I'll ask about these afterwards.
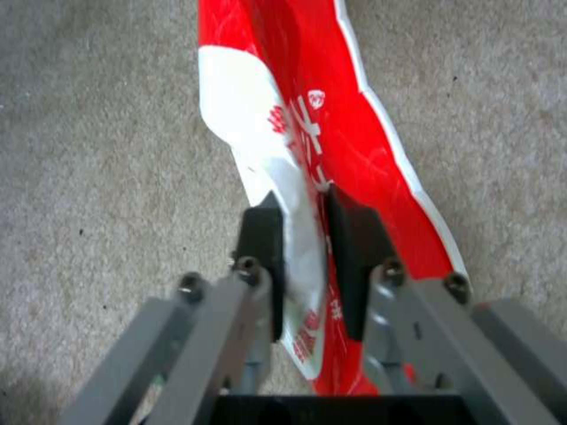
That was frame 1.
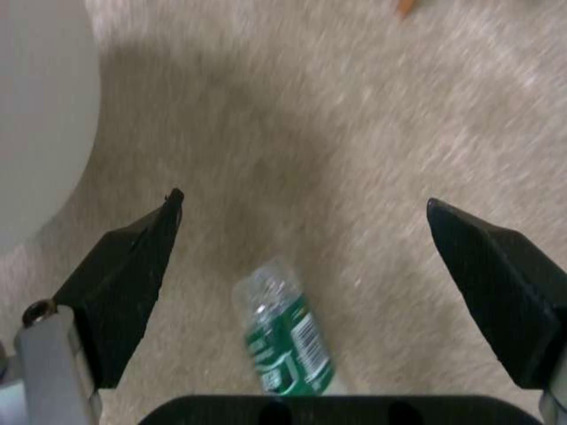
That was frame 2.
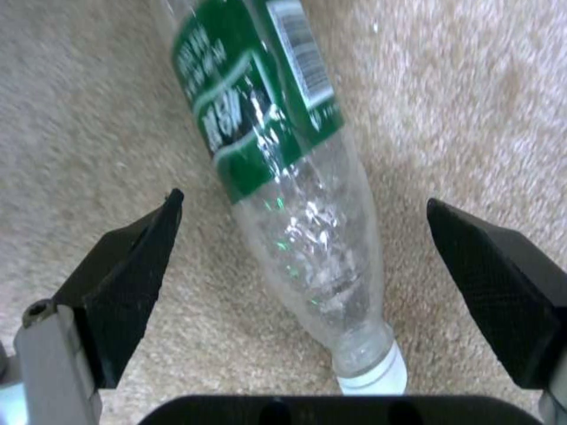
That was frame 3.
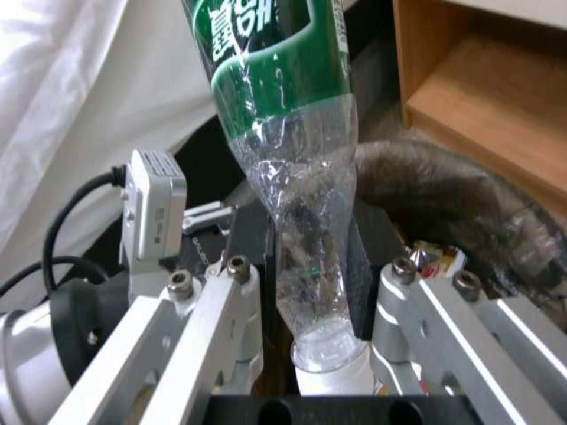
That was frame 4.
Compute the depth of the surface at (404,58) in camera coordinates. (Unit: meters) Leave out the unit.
0.545
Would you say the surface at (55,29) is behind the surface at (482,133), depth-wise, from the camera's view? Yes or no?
No.
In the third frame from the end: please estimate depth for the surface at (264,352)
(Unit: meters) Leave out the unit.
0.202
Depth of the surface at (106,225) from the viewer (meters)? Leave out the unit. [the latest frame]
0.364
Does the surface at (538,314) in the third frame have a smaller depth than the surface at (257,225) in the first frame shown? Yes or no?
Yes.
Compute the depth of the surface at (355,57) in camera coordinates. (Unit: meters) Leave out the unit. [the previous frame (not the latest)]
0.165
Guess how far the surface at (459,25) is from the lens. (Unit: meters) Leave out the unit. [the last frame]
0.604
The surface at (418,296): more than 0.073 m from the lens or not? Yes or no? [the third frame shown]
Yes.
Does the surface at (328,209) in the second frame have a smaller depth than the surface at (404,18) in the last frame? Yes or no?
Yes.
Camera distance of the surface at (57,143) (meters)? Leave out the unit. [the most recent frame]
0.284
